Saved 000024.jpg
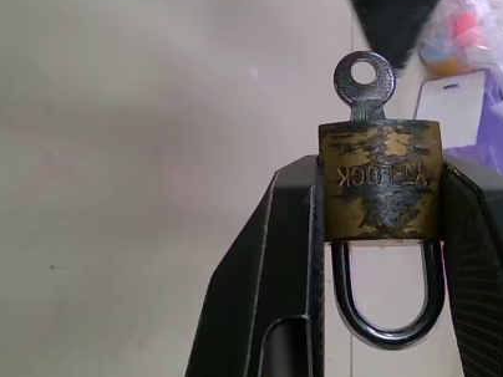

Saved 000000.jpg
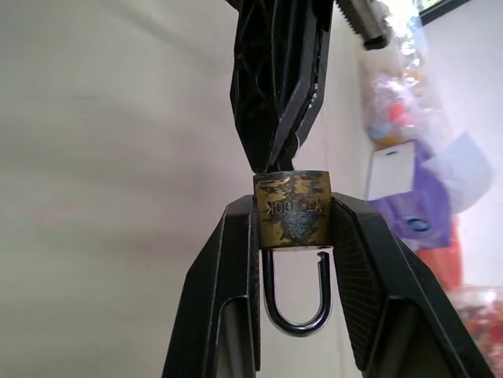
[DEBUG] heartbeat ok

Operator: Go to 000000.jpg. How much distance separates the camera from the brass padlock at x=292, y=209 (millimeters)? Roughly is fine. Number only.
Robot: 94
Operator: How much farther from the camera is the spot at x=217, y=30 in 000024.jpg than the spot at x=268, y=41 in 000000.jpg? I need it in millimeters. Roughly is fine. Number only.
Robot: 138
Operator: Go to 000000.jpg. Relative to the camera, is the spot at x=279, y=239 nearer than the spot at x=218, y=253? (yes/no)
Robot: no
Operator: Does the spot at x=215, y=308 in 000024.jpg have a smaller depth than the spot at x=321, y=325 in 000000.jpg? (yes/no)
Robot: yes
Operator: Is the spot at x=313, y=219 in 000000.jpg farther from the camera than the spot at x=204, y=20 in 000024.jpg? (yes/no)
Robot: no
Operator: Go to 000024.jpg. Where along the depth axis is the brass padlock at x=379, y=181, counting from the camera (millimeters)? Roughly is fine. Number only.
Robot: 90
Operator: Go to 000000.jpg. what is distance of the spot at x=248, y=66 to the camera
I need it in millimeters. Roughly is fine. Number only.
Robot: 100
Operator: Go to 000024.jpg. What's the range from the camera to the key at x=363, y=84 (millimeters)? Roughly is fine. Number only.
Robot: 102
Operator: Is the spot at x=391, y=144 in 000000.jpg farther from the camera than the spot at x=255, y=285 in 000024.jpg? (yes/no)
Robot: yes
